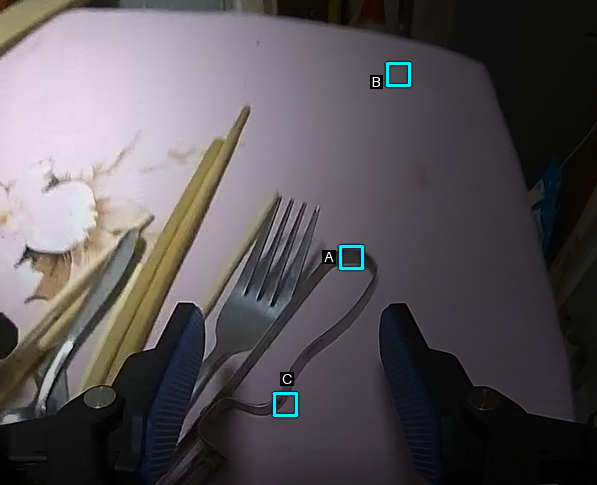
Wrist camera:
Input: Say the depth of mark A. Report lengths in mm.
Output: 196 mm.
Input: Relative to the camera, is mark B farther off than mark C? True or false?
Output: True.
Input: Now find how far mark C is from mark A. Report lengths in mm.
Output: 74 mm.
